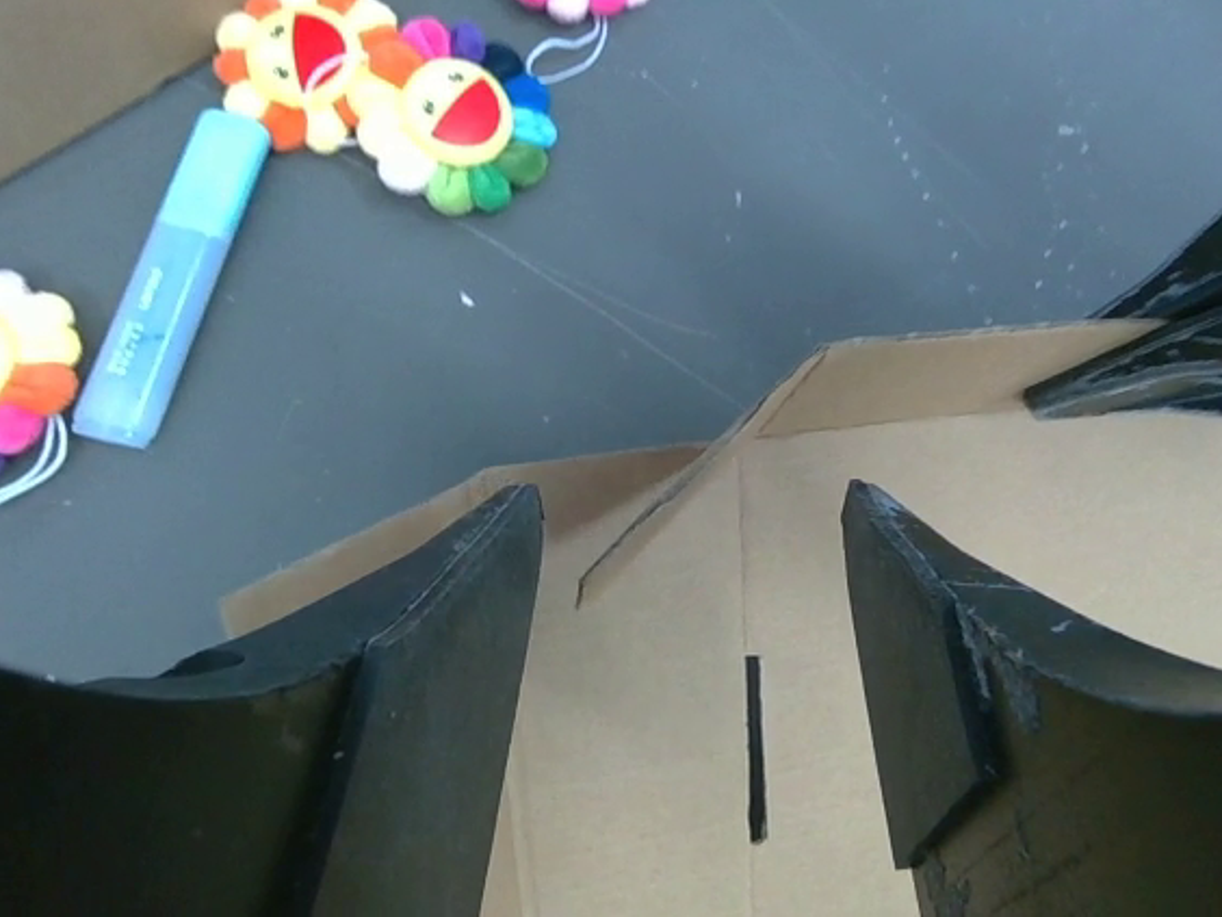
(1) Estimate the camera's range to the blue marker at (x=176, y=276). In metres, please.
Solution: 0.270 m.
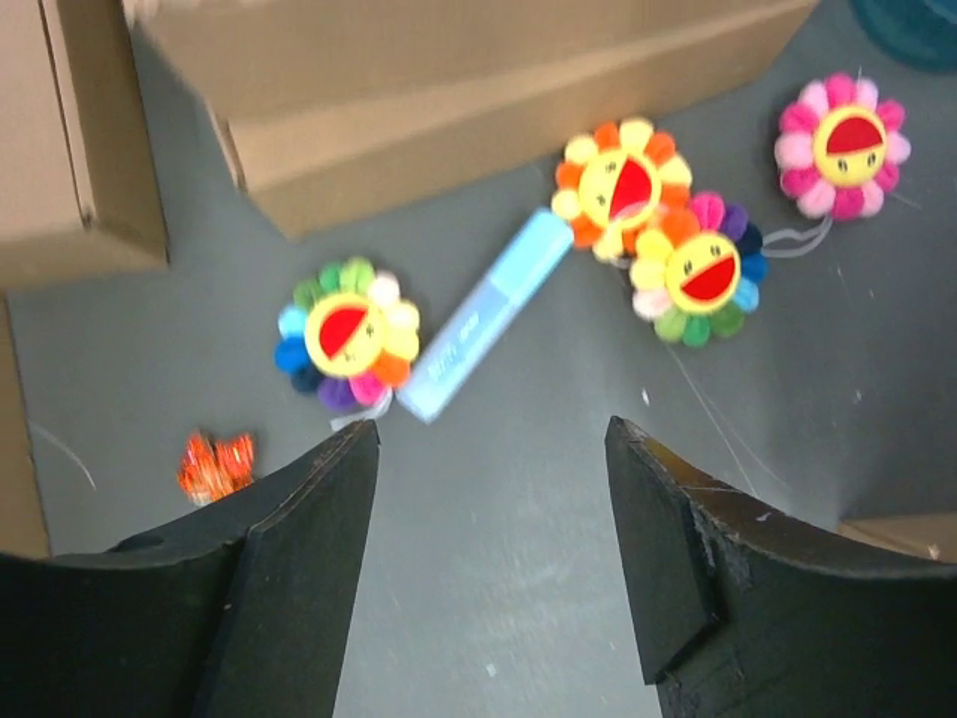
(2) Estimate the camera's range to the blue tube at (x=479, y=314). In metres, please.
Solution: 0.282 m.
